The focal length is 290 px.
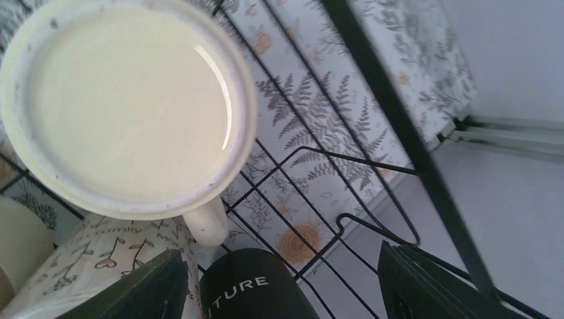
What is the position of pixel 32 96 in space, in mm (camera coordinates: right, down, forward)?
(-96, -25, 109)

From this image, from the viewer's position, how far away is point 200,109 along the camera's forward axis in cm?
12.4

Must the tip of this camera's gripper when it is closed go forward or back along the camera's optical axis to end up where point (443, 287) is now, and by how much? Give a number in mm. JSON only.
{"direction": "back", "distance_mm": 30}

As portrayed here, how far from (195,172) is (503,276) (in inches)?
10.48

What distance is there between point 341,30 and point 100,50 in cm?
9.2

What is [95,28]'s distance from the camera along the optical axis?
108mm

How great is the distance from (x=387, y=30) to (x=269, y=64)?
12.5cm

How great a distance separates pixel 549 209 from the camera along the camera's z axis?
0.25 m

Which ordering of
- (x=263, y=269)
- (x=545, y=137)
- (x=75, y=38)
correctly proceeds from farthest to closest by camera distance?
(x=545, y=137) > (x=263, y=269) > (x=75, y=38)

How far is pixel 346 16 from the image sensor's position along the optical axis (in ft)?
0.32

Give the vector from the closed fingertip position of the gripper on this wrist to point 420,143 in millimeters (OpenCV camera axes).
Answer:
(55, -42, 23)

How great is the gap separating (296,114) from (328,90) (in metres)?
0.04

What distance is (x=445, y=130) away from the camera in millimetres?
347

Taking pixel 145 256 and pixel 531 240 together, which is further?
pixel 531 240

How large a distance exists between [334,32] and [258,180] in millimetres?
151

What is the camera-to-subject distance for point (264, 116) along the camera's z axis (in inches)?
9.88

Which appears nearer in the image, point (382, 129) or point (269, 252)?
point (269, 252)

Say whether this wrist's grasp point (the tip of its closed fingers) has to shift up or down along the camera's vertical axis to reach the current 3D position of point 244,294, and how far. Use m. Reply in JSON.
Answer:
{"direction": "down", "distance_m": 0.053}

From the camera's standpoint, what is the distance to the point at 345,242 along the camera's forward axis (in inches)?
11.92

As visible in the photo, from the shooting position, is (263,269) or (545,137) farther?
(545,137)

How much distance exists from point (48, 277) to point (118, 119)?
71 mm

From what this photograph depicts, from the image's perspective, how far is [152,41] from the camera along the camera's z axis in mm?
113

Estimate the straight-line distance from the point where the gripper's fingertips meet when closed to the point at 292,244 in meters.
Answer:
0.20

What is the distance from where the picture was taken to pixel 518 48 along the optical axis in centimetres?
26.2

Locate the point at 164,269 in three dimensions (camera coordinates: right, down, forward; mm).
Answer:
(-34, 31, 81)

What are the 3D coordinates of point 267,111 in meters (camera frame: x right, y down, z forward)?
(-0.014, -0.044, 0.251)

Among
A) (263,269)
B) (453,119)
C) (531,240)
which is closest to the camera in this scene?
(263,269)
